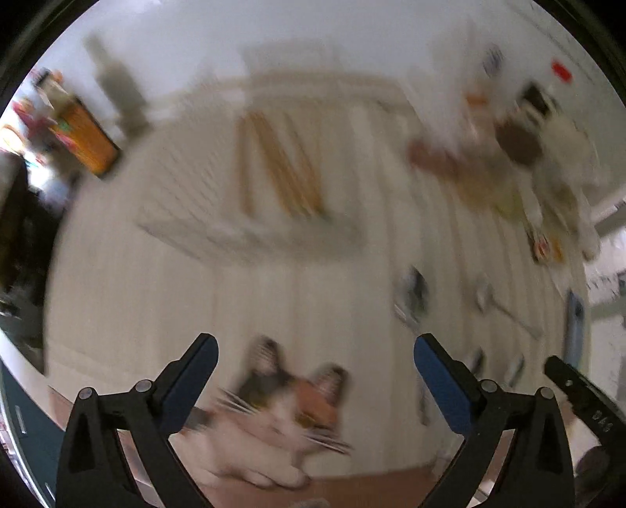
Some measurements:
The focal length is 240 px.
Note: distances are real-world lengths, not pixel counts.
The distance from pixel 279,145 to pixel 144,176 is 20 cm.
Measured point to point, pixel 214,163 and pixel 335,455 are 35 cm apart.
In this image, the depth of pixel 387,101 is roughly 28 cm.
